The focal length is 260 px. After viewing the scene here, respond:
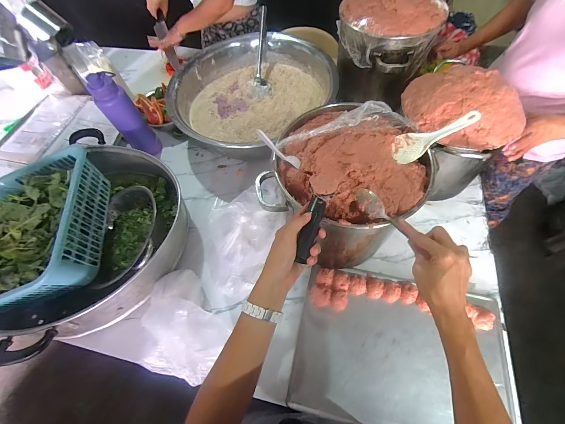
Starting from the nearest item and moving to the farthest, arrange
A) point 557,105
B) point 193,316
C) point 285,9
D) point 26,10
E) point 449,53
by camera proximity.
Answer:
point 193,316 → point 557,105 → point 449,53 → point 26,10 → point 285,9

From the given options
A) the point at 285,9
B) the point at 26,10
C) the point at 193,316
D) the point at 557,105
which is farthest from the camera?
the point at 285,9

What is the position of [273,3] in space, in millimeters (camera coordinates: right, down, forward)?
(-56, -1277, 1556)

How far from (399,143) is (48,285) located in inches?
30.60

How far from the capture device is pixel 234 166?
896 mm

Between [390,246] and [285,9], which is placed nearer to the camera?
[390,246]

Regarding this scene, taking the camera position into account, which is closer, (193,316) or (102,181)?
(193,316)

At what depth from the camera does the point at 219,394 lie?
1.058 feet

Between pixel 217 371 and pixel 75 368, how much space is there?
1372 millimetres

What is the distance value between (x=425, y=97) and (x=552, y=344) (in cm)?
135.8

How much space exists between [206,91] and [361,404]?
1050 millimetres

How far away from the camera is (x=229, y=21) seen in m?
1.074

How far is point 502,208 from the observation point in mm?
1039

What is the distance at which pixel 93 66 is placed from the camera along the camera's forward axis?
903mm

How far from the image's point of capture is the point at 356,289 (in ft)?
2.144

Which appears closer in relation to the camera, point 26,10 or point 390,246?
point 390,246

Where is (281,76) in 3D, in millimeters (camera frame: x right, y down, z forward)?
(-1, -517, 973)

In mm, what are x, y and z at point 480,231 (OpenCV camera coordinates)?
(550, 52, 708)

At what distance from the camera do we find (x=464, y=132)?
1.848 feet

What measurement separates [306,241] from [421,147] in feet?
0.997

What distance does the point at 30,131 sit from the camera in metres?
1.015

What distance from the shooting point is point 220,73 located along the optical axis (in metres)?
1.010

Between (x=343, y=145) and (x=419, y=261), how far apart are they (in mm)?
253
